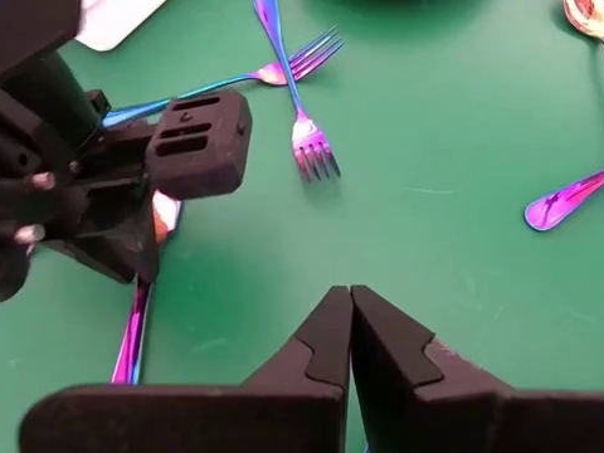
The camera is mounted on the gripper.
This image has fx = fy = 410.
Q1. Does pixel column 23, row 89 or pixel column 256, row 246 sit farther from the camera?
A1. pixel column 256, row 246

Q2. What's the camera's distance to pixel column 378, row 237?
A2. approx. 255 mm

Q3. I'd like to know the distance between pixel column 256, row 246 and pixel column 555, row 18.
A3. approx. 294 mm

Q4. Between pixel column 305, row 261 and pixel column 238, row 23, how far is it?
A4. approx. 217 mm

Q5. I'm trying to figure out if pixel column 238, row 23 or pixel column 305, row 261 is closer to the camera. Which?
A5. pixel column 305, row 261

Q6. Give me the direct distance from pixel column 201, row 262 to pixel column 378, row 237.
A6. approx. 112 mm

